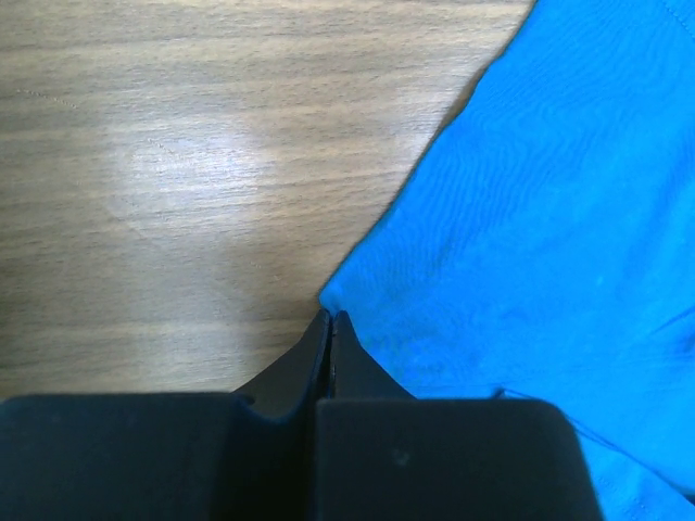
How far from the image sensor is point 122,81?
124 mm

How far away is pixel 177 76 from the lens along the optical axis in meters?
0.13

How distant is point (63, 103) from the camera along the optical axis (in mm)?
124

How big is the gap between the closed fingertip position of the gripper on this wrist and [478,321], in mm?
55

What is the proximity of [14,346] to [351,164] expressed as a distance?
12.9 centimetres

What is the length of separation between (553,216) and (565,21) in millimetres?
62

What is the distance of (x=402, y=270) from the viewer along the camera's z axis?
0.488ft

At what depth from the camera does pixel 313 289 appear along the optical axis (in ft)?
0.49

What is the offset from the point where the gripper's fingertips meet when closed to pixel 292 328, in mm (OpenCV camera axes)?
(-14, 4, 3)

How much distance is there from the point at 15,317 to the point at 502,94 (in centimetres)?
17.6

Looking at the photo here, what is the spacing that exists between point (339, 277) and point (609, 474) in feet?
0.51

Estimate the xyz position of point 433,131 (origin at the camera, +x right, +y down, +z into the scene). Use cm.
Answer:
(2.7, -4.4, 13.9)

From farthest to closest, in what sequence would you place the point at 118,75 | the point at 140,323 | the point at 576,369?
the point at 576,369 → the point at 140,323 → the point at 118,75

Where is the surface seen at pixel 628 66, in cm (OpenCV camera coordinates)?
(9.2, -6.6, 13.8)

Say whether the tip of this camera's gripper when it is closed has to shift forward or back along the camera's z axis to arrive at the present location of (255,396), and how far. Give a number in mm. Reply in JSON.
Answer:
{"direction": "back", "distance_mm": 74}

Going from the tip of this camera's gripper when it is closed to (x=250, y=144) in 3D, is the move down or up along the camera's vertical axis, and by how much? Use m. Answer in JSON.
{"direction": "up", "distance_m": 0.057}

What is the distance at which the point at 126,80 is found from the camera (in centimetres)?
12.4

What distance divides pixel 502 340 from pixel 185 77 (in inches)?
5.57

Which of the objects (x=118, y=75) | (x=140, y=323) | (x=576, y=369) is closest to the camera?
(x=118, y=75)

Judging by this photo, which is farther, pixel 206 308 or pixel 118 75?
pixel 206 308

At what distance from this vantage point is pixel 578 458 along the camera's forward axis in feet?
0.10

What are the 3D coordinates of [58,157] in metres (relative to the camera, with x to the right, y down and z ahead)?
(-0.089, -0.033, 0.128)

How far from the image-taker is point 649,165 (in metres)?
0.15

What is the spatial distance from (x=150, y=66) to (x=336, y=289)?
89mm

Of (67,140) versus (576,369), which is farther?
(576,369)

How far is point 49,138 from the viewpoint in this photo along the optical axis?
0.414 ft
